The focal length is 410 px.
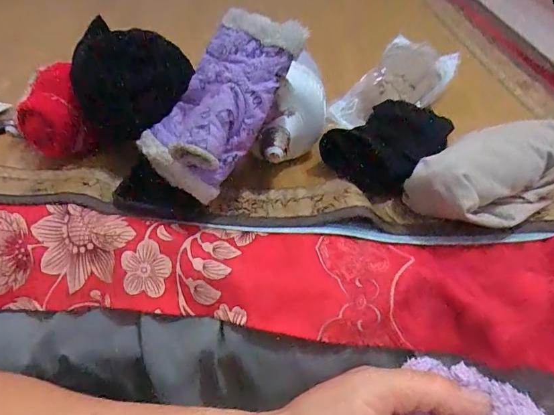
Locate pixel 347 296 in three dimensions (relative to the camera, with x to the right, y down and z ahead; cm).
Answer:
(5.4, 6.9, 31.9)

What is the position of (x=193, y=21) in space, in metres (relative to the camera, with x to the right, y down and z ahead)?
(-0.082, -0.182, 0.392)

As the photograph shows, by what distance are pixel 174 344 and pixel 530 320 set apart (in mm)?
260

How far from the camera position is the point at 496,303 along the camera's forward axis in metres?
0.311

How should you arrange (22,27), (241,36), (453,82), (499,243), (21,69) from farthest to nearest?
1. (453,82)
2. (21,69)
3. (22,27)
4. (499,243)
5. (241,36)

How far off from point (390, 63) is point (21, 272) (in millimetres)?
448

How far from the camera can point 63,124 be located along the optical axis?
357 millimetres

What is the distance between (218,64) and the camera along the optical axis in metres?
0.315

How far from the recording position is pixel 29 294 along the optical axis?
309 millimetres

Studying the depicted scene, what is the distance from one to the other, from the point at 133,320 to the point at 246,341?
0.089 m

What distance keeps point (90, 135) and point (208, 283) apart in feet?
0.619

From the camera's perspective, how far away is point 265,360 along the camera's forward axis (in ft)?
1.015

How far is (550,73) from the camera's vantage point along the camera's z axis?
0.607 meters

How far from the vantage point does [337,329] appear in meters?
0.307

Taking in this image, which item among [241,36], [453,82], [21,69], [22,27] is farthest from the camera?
[453,82]

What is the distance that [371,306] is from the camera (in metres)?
0.311

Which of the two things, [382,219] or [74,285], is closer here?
[74,285]

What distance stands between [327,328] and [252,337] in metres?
0.056

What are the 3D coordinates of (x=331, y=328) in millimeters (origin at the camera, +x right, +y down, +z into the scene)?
(40, 90, 307)

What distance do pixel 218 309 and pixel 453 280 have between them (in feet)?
0.585

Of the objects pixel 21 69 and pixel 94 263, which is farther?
pixel 21 69

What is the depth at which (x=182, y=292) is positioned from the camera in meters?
0.308

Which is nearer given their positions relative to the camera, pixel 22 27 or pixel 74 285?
pixel 74 285
